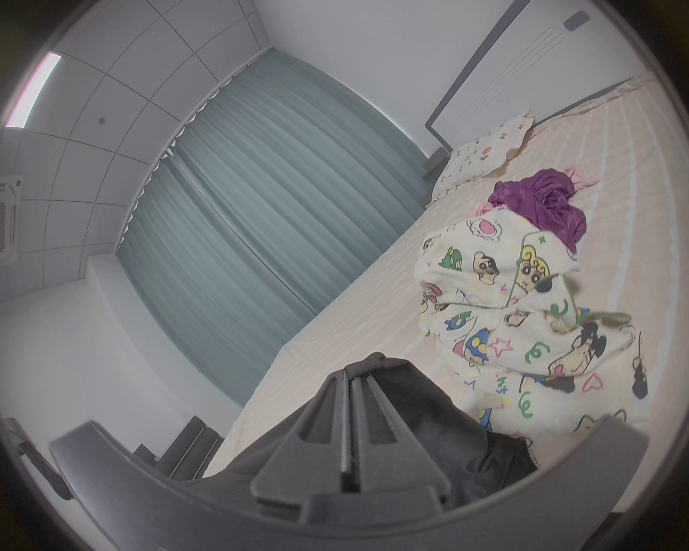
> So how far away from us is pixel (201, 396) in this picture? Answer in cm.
152.9 centimeters
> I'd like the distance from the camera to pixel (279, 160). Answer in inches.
55.1 inches
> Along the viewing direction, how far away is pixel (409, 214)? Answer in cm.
149.5 centimeters
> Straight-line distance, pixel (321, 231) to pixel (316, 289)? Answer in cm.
48.3 centimeters
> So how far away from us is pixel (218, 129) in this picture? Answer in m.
1.327 meters
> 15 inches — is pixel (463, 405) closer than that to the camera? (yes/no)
yes
